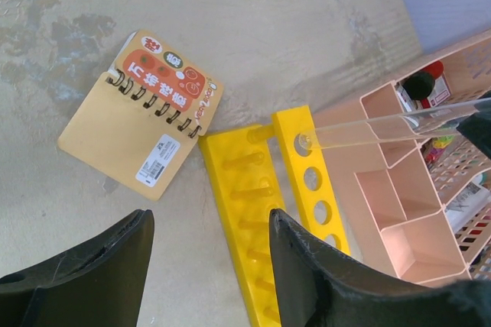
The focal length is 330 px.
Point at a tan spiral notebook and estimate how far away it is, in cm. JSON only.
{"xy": [140, 121], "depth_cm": 30.0}
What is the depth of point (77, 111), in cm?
28.5
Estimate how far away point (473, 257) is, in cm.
39.9
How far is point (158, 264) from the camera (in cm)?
31.2
